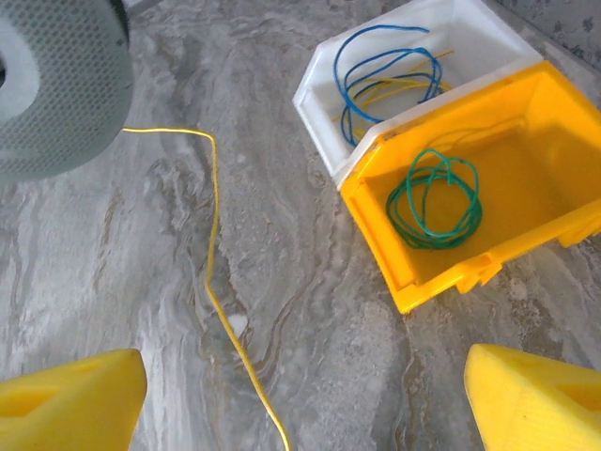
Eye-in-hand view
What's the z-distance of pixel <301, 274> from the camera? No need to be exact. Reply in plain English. 33 centimeters or so.
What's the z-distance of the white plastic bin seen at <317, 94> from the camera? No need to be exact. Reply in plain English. 37 centimeters or so.
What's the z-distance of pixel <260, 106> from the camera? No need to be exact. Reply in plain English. 43 centimeters or so.
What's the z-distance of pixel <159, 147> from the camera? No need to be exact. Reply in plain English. 44 centimeters or so.
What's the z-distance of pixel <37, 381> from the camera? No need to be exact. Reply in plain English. 7 centimeters or so.
